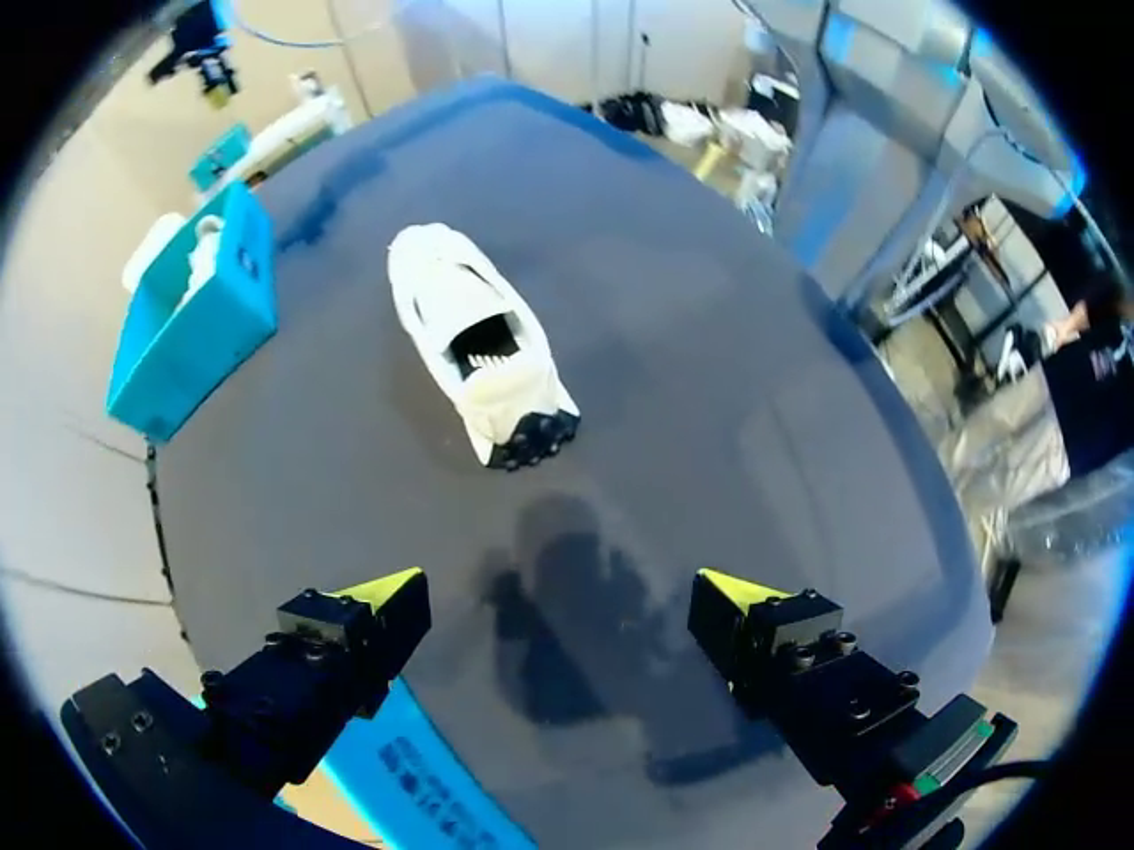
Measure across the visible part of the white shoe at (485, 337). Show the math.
Actual size ≈ 8.9 cm
Edges: (429, 370), (531, 312)
Size in pixels = √((531 − 429)² + (370 − 312)²) = 117 px
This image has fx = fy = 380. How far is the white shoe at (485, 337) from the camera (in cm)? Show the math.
Distance from the camera = focal length × actual size / size in pixels = 380 × 8.9 / 117 = 28.9 cm
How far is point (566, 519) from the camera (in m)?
0.304
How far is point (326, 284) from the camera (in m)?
0.403
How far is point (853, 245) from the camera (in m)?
0.506
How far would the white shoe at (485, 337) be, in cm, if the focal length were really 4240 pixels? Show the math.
Distance from the camera = focal length × actual size / size in pixels = 4240 × 8.9 / 117 = 322.5 cm
